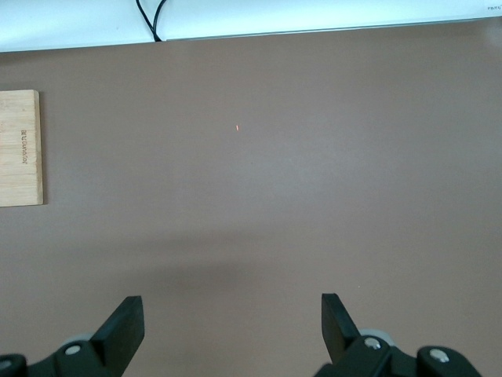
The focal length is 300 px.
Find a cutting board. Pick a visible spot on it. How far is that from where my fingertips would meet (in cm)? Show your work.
Where the fingertips would meet: pixel (232, 300), depth: about 16.4 cm
Cutting board: pixel (20, 109), depth: about 62.4 cm
Forward = object depth - fingertip depth = 62.4 - 16.4 = 46.0 cm
Right of the fingertips: about -47.3 cm
Down from the fingertips: about -22.6 cm
Straight-line distance = sqrt(forward^2 + right^2 + down^2) = sqrt(46.0^2 + (-47.3)^2 + (-22.6)^2) = 69.7 cm
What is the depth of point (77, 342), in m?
0.108
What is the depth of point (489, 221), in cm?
62.5
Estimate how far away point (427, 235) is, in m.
0.625
